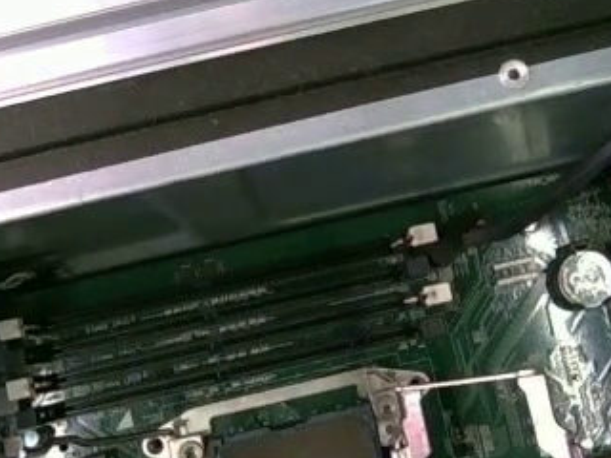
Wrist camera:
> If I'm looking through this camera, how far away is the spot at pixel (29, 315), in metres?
0.269
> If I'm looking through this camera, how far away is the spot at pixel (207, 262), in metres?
0.271
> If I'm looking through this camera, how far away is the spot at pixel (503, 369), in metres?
0.265
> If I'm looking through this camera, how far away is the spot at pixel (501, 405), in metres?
0.263
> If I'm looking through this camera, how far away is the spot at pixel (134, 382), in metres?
0.264
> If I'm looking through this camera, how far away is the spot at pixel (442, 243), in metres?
0.252
